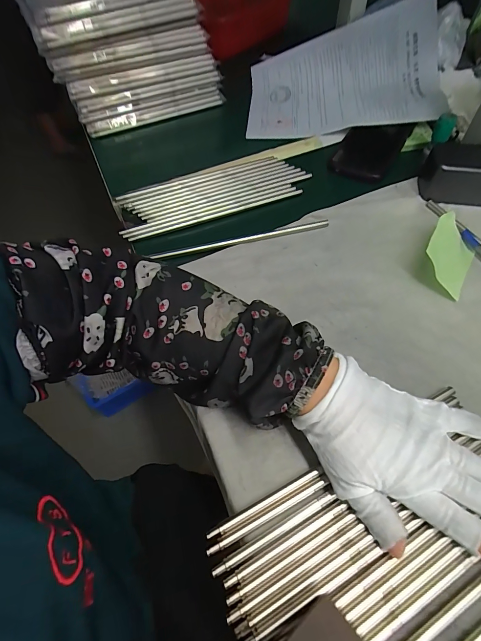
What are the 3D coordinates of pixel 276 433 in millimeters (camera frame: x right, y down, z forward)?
(29, 92, 269)

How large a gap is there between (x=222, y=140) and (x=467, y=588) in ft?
2.170

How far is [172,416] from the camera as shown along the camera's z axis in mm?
1061

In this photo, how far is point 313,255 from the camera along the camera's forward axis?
0.374m

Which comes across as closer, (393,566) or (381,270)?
(393,566)

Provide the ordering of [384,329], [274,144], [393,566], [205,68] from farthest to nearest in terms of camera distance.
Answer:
[205,68], [274,144], [384,329], [393,566]

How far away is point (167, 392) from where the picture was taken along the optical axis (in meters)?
1.061

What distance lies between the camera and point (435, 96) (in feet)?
1.674

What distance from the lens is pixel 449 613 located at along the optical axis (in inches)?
7.94

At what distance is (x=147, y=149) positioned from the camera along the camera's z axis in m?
0.592

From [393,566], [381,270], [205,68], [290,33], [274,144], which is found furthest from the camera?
[290,33]

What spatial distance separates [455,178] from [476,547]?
0.382 meters

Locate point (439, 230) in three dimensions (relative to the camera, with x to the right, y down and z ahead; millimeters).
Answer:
(210, -94, 347)

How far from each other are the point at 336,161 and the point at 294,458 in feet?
1.320

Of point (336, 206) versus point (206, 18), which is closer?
point (336, 206)

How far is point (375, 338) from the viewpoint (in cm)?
31.7

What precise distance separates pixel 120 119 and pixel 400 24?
461 millimetres

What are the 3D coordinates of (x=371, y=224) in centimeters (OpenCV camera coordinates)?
(15.9, -11.7, 40.2)

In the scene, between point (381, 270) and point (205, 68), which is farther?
point (205, 68)

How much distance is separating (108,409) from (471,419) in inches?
39.43

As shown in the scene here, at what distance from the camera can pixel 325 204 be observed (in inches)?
16.43

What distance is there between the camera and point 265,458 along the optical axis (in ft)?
0.850

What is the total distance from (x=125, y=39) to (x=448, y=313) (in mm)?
599
